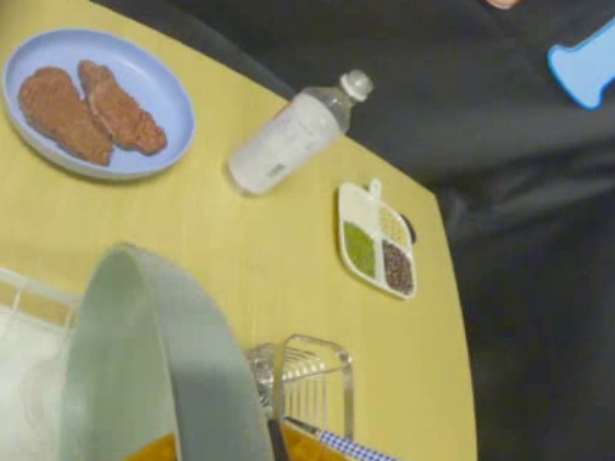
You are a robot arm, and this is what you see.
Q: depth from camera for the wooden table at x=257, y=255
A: 49.2 cm
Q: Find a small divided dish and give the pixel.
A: x=376, y=241
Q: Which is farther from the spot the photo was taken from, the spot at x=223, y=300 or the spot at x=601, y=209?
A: The spot at x=601, y=209
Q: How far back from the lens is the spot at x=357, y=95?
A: 42.0 cm
